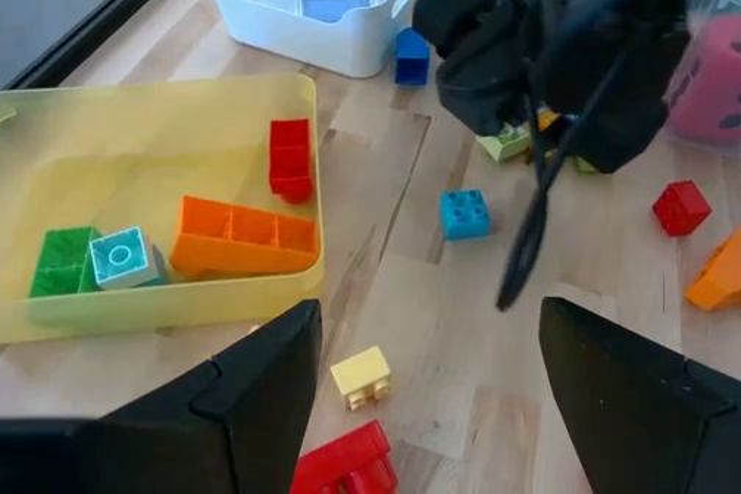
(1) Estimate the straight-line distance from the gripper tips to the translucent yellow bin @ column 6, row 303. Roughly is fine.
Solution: about 28 centimeters
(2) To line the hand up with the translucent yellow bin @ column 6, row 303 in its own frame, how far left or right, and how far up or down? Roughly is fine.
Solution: 23 centimeters left, then 7 centimeters down
